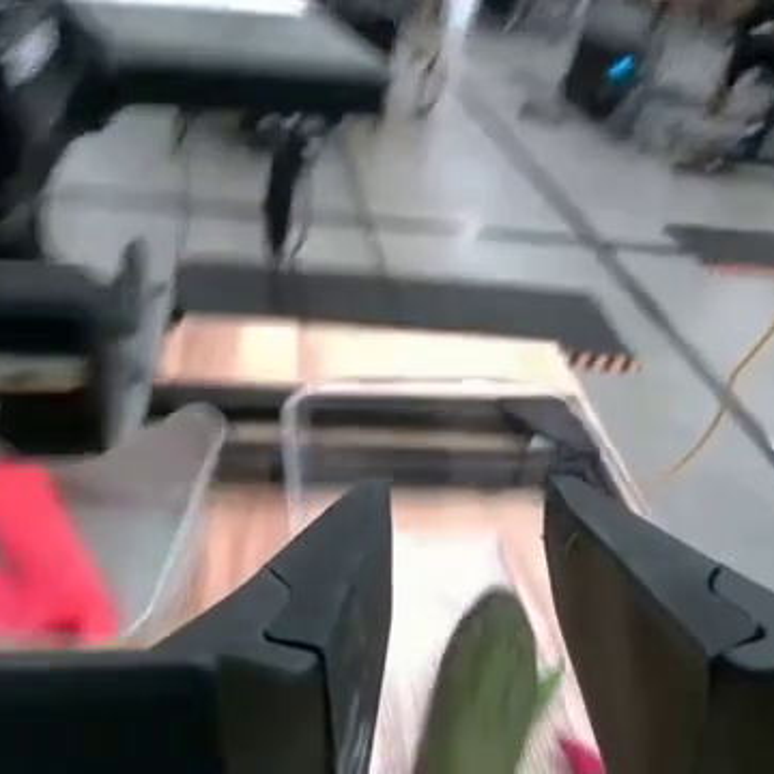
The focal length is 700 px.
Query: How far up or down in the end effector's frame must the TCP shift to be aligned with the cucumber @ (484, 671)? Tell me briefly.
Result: It's 16.9 cm down in the gripper's frame.
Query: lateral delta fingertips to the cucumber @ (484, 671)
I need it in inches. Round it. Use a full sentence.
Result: Taken left-right from the claw, the cucumber @ (484, 671) is located 1 inch right.
